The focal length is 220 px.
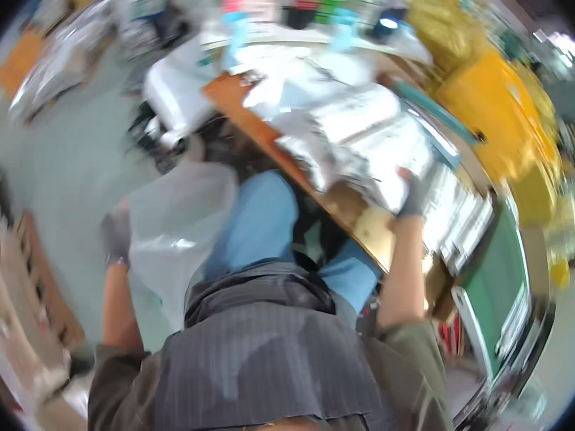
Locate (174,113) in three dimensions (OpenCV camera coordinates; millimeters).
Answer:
(-422, -382, 680)

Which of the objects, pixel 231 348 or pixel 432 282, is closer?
pixel 231 348

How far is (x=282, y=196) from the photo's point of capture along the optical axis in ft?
1.67

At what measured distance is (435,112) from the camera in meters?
0.43

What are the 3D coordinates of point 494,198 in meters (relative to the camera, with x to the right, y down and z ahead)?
(0.714, -0.063, 0.499)

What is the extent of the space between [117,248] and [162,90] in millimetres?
706

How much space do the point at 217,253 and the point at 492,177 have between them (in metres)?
0.90

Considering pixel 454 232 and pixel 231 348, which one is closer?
pixel 231 348

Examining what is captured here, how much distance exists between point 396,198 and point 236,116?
1.379 ft

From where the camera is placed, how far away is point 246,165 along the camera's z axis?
3.452 ft

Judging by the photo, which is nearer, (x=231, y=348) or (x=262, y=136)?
(x=231, y=348)

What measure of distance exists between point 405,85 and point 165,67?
911 millimetres

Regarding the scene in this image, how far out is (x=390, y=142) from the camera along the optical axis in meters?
0.39

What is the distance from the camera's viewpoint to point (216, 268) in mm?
469

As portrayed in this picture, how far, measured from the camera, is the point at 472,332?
0.42m

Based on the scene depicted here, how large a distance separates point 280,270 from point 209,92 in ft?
1.67

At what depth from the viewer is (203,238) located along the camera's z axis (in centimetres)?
54.0

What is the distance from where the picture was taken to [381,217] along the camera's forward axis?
0.52m

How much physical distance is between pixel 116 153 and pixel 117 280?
110.5 cm

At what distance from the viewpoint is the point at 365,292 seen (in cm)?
51.3

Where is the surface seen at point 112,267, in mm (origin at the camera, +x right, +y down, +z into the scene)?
(-294, 87, 275)
